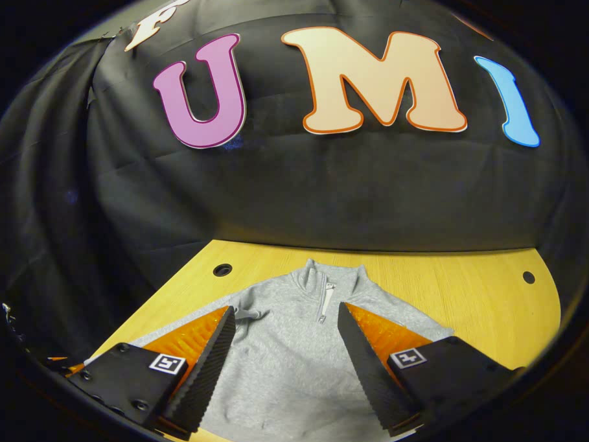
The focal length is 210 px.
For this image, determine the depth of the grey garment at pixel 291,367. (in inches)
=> 9.3 inches or so.
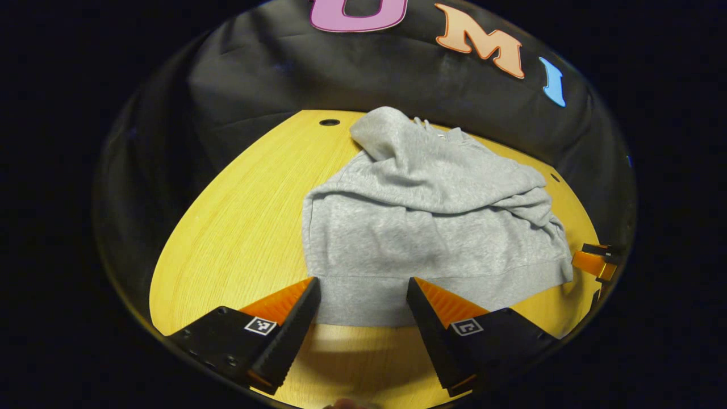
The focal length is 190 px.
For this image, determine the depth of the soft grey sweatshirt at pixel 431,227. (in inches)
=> 7.2 inches or so.
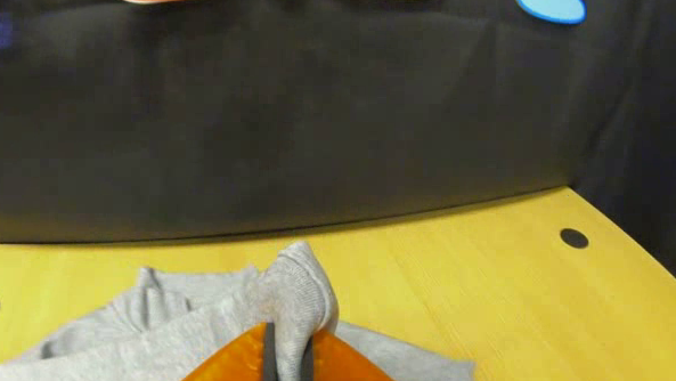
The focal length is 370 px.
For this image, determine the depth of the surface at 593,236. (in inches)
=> 20.2 inches or so.
